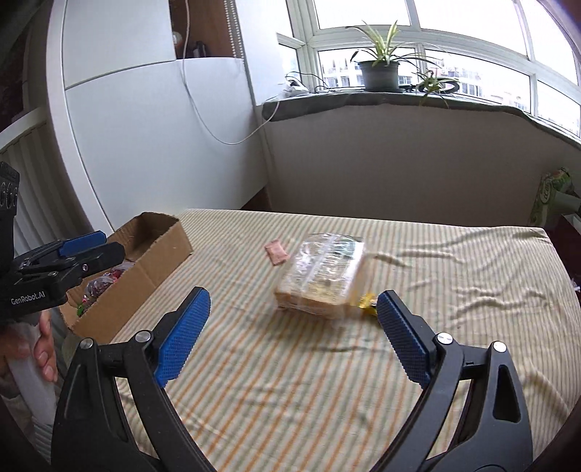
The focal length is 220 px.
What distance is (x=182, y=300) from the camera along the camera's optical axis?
10.64 inches

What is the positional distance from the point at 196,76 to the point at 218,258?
513 millimetres

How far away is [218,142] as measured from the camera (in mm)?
614

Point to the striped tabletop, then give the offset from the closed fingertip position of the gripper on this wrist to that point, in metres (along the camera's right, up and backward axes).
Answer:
(454, 276), offset (0.203, -0.022, -0.093)

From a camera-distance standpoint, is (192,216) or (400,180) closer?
(192,216)

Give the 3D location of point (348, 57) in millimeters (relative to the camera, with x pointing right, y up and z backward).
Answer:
(360, 1088, -1069)

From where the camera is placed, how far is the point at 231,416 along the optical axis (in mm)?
141

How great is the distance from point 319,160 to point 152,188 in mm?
544

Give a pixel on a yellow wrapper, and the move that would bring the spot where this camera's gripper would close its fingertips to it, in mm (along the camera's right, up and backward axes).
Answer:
(368, 301), offset (80, -40, -89)

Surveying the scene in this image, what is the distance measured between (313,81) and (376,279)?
4.460ft

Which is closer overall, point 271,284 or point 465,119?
point 271,284

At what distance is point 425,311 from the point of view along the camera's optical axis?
0.199 m

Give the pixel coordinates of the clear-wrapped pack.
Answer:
(321, 276)

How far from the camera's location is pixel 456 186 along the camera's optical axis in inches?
22.95

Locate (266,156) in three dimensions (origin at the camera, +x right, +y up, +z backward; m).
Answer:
(-0.098, 0.285, -0.836)

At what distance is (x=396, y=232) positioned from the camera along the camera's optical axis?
31.3cm

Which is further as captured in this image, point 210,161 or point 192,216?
point 210,161

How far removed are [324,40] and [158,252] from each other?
1.477 m

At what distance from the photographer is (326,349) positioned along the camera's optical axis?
19.1cm

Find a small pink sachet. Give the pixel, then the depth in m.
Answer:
(276, 251), 0.322 m

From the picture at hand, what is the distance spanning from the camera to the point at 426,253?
263 mm
